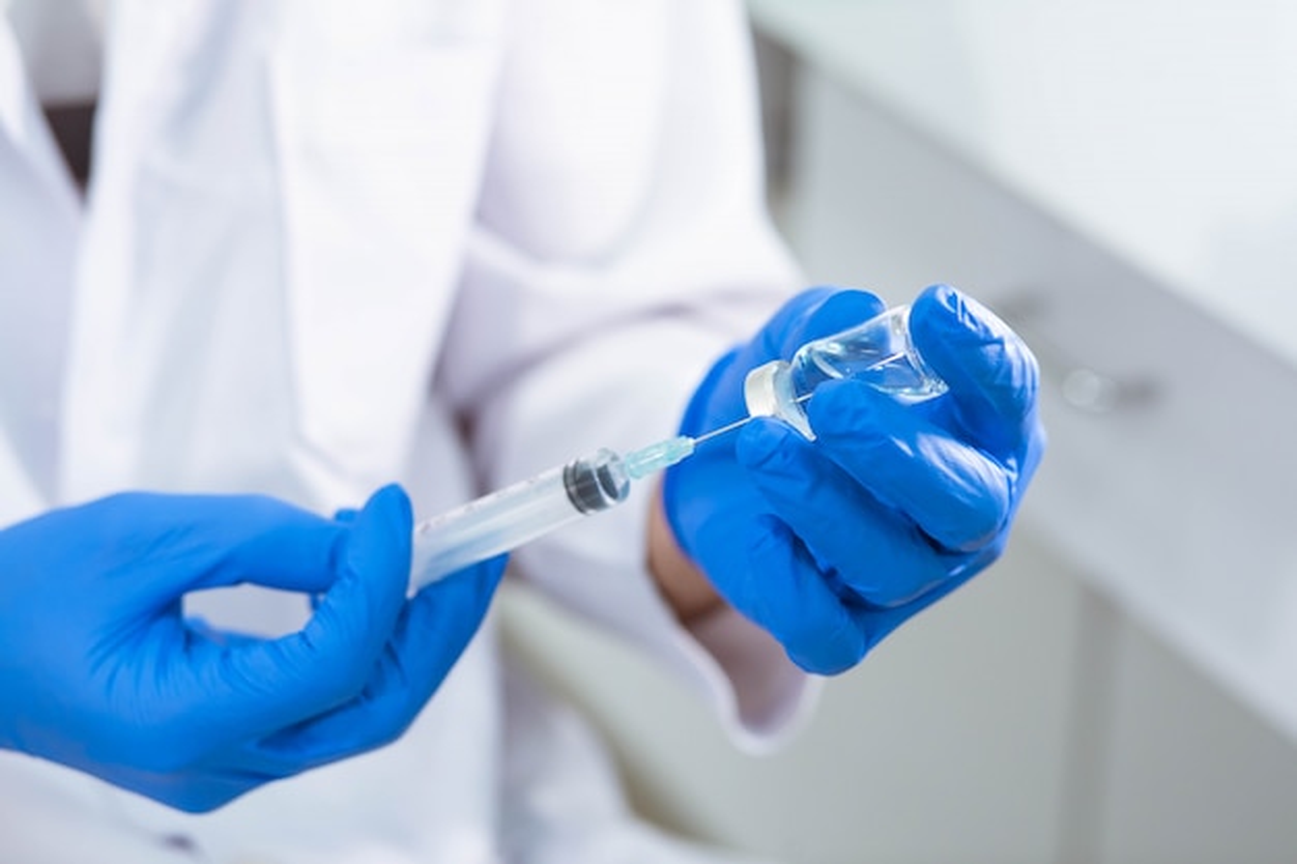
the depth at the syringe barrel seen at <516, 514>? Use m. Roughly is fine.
about 0.70m
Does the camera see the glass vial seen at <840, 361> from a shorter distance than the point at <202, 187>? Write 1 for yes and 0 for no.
1
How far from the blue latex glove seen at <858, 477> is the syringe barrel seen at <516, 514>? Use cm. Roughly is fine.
about 9cm
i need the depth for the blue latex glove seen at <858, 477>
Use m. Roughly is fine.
about 0.64m
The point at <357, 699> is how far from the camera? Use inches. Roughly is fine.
about 28in
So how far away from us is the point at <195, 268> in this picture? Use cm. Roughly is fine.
about 80cm
